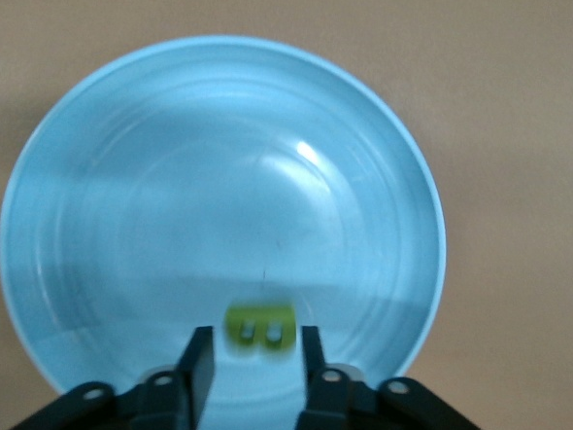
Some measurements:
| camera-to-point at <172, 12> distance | 164 mm. |
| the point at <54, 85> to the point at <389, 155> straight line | 155 mm. |
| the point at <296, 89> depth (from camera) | 163 mm. |
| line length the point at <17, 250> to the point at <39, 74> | 80 mm. |
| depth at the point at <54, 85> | 168 mm. |
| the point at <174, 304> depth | 187 mm. |
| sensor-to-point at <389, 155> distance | 168 mm. |
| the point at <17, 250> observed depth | 163 mm. |
